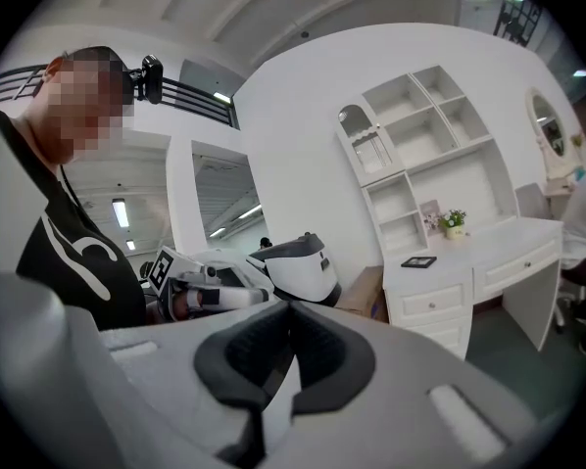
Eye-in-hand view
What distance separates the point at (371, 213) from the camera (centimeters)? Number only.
88.8

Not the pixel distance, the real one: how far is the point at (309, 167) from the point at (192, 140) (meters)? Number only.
1.262

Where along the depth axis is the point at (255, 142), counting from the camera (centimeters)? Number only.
169.9

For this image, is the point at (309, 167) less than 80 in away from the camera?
yes

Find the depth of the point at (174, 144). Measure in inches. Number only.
40.6

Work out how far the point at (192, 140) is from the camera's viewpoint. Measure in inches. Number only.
47.2

